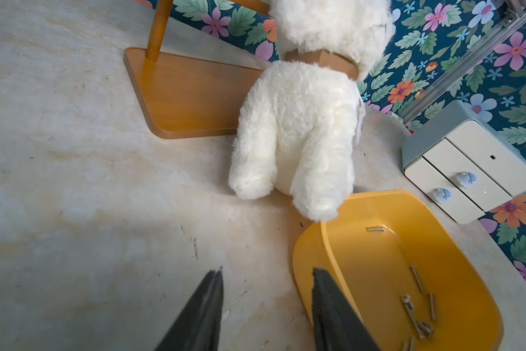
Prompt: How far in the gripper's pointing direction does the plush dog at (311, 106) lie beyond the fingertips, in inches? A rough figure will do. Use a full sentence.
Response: The along-axis distance from the fingertips to the plush dog at (311, 106) works out to 6 inches.

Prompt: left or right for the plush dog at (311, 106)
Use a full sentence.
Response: In this image, the plush dog at (311, 106) sits on the gripper's right.

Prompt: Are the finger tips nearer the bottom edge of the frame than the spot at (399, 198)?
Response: Yes.

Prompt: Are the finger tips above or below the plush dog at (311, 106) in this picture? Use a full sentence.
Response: The finger tips appear below the plush dog at (311, 106) in the picture.

